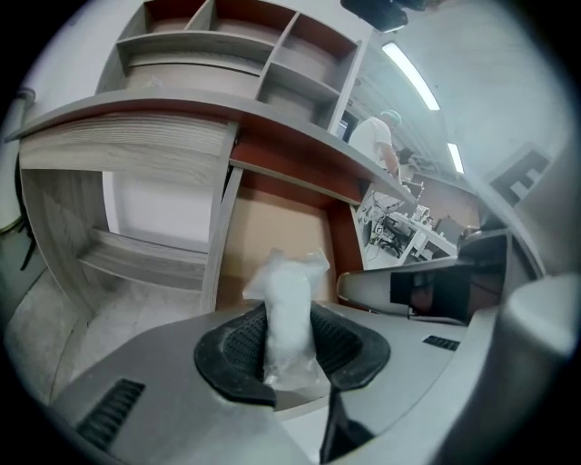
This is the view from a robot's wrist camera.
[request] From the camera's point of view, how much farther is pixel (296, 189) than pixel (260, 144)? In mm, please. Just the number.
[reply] 75
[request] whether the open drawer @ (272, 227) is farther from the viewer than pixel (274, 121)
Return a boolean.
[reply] true
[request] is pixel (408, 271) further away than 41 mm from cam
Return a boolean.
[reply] true
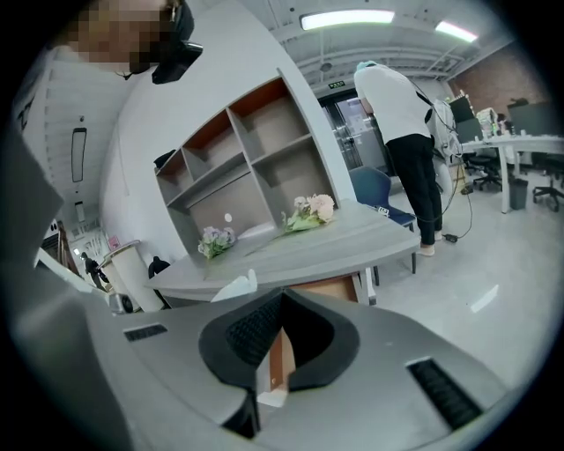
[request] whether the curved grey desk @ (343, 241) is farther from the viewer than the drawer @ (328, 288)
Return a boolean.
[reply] false
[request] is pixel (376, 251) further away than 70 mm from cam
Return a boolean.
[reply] true
